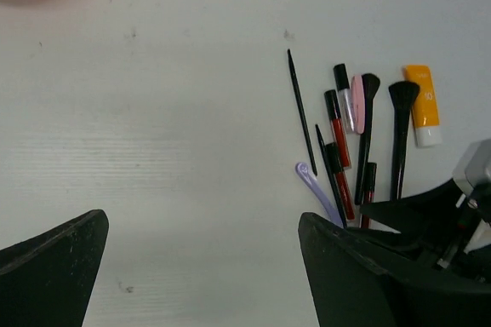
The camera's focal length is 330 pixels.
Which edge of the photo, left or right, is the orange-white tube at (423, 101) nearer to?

Right

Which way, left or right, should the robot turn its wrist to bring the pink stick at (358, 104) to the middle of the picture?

Right

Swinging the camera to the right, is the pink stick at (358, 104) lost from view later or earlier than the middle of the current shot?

Later

